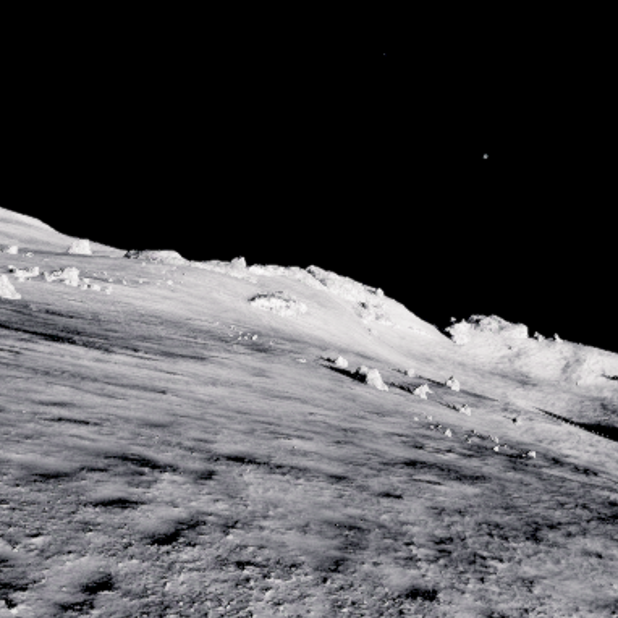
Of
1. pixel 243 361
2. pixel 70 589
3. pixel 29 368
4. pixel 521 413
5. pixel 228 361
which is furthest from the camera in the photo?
pixel 521 413

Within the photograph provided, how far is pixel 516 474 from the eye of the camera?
666 inches

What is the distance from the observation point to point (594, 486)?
19143mm

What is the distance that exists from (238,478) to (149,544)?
10.9ft

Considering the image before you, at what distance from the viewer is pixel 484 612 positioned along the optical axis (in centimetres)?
662

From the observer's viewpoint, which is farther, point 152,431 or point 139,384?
point 139,384

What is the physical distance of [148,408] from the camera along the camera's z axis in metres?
12.7

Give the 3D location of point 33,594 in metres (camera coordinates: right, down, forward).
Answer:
(-2.48, 2.58, 4.66)

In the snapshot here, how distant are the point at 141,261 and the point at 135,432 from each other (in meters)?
70.9

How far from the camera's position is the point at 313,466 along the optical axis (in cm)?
1136

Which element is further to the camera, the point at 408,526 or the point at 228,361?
the point at 228,361

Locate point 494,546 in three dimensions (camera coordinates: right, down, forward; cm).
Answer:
(335, 431, 936)

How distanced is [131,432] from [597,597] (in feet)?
28.4

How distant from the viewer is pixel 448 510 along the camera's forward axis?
1079 centimetres

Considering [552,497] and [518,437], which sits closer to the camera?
[552,497]

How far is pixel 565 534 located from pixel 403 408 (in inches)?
694

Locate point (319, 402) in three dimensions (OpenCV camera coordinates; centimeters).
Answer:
(45, 403, 2203)

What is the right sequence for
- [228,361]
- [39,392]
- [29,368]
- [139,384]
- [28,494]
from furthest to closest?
[228,361] > [139,384] > [29,368] > [39,392] > [28,494]

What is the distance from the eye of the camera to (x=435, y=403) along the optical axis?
37363 mm

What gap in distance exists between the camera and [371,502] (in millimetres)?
9964

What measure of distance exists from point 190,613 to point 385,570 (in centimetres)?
312

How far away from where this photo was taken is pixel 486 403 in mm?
46587

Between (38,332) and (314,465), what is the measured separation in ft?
47.3
